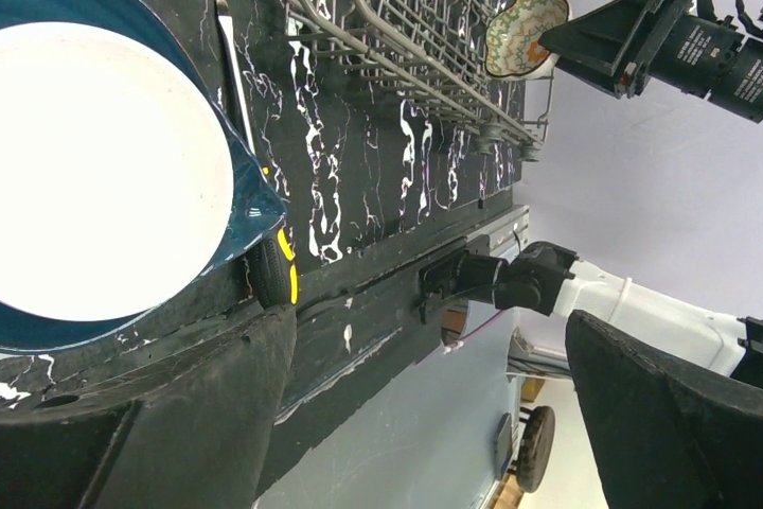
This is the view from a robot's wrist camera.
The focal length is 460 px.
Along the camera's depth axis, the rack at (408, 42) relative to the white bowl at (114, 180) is farther.
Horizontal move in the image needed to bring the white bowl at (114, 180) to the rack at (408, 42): right.
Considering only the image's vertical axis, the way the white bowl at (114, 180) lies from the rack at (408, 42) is down.
